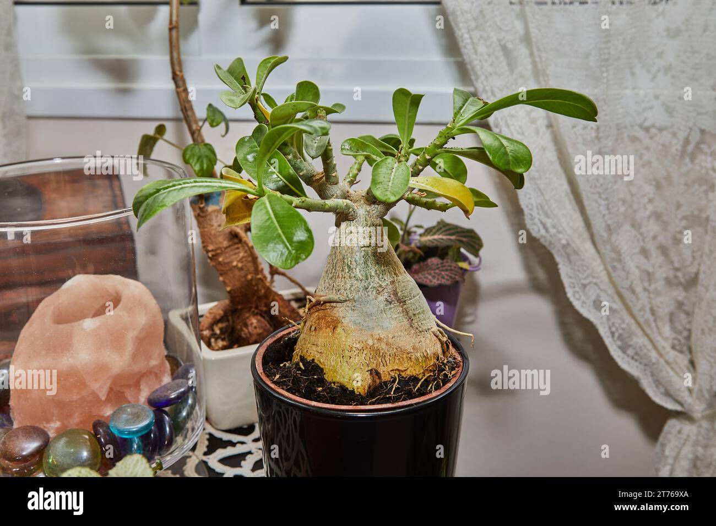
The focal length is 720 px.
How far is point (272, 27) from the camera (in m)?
0.69
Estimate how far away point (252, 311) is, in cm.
61.9
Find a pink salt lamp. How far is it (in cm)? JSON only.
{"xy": [88, 352], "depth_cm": 44.2}
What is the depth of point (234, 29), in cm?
68.8
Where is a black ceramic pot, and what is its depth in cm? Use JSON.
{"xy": [358, 430], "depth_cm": 37.9}
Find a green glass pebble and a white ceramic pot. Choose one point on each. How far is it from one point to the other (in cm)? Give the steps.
Green glass pebble: at (71, 452), depth ≈ 41.5 cm
White ceramic pot: at (231, 378), depth ≈ 57.3 cm
Offset in the image plane ≈ 6.6 cm
Depth offset = 57.3 - 41.5 = 15.8 cm
Total distance = √(offset in the image plane² + depth offset²) = √(6.6² + 15.8²) = 17.1 cm
